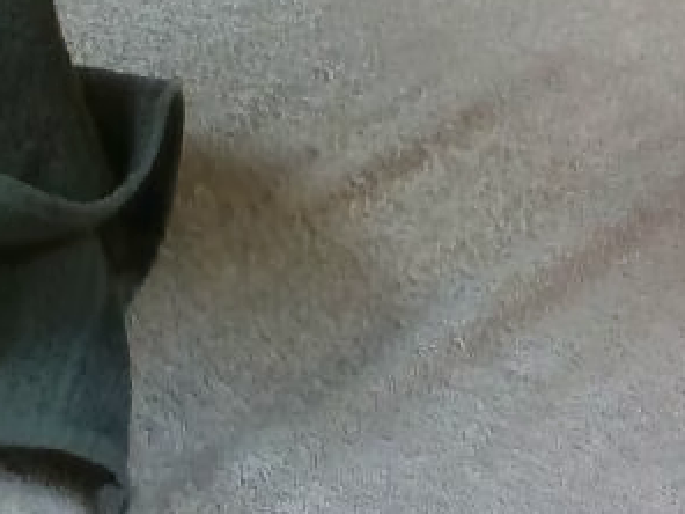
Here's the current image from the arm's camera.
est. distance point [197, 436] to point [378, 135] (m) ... 0.128
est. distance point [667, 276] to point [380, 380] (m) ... 0.109
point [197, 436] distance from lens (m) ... 0.381
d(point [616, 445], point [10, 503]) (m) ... 0.176
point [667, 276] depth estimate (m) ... 0.456
